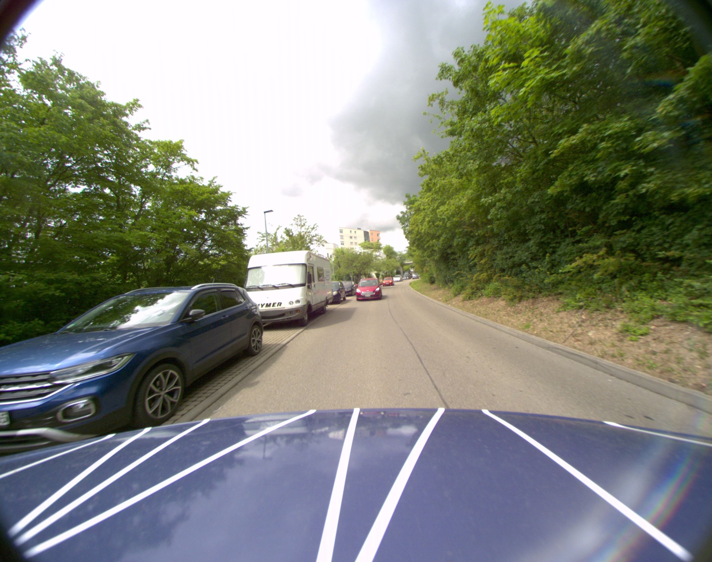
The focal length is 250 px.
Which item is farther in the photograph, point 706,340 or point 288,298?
point 288,298

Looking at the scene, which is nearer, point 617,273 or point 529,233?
point 617,273

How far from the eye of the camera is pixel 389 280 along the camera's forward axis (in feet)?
137

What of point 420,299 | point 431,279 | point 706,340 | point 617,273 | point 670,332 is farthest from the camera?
point 431,279

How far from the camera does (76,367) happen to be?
2.37 metres

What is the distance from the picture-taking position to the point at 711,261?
362 cm

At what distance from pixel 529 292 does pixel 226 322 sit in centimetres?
796

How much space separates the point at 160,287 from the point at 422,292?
1726 cm

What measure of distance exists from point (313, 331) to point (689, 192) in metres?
8.50

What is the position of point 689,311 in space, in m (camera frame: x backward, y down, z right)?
(-3.83, 0.43, 5.09)

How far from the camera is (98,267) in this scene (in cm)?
667

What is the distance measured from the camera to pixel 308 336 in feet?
25.8

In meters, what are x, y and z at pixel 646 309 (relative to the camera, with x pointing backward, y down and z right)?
(-4.15, 0.43, 4.80)

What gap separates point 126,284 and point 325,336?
335 inches

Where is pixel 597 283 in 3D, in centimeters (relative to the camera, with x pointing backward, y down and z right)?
(-464, 0, 446)

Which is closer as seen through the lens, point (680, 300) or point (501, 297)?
point (680, 300)

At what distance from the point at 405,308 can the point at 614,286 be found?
848cm

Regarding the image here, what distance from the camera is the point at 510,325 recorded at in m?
6.77

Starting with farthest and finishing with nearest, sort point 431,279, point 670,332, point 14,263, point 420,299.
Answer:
1. point 431,279
2. point 420,299
3. point 14,263
4. point 670,332

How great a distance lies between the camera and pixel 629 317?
14.2 ft

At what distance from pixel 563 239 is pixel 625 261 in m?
1.78

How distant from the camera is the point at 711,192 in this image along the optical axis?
128 inches

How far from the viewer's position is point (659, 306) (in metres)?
4.23
